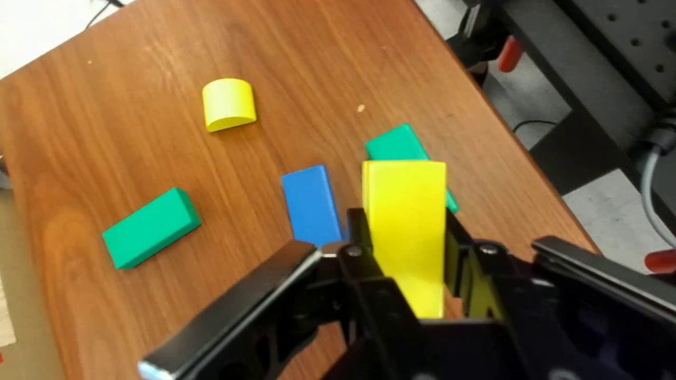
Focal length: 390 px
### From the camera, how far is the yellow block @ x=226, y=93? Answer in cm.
approx. 27.2 centimeters

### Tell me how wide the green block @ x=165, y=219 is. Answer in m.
approx. 0.030 meters

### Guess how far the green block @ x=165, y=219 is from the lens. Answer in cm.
approx. 25.6 centimeters

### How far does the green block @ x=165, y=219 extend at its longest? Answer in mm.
approx. 61 millimeters

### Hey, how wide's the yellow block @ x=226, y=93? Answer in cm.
approx. 3.5 centimeters

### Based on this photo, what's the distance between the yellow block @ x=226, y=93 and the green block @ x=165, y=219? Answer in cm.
approx. 9.6 centimeters

